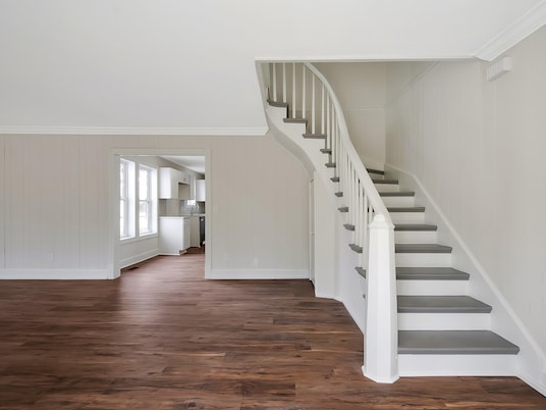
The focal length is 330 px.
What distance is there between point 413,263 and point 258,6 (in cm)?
243

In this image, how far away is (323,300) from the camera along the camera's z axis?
13.0 ft

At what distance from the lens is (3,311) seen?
3624mm

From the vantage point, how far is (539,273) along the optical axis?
206cm

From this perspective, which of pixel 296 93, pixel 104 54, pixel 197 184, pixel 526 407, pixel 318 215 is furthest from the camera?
pixel 197 184

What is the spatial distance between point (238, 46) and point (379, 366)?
2555mm

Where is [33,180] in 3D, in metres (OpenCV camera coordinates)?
(-3.66, -0.38, 5.12)

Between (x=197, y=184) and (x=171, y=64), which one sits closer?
(x=171, y=64)

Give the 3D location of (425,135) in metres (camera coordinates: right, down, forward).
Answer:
(1.69, -0.77, 3.63)

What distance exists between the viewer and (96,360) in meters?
2.50

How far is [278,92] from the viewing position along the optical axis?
487cm

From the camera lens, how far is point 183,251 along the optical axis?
7843 millimetres

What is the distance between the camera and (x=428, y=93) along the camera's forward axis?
3547 mm

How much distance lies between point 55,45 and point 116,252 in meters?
3.32

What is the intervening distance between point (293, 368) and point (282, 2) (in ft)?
7.91

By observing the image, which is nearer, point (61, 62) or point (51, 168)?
point (61, 62)

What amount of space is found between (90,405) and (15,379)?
0.71 m

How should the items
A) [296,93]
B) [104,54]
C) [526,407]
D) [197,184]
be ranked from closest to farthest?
[526,407], [104,54], [296,93], [197,184]

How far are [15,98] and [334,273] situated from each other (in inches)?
172

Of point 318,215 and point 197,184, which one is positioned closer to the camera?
point 318,215

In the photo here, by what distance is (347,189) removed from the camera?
10.7 feet

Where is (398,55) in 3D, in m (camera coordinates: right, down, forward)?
(1.02, -1.21, 2.65)

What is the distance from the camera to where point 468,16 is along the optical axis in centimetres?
211
